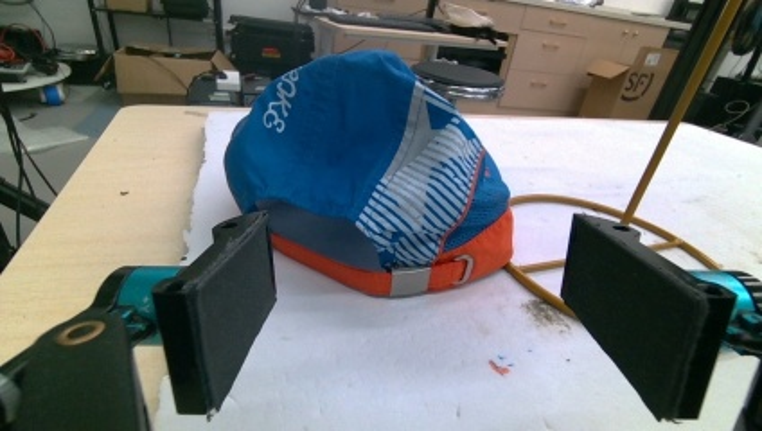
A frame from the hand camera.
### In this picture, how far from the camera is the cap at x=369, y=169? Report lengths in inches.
Close to 8 in.

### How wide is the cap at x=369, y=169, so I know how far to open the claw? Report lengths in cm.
About 15 cm.

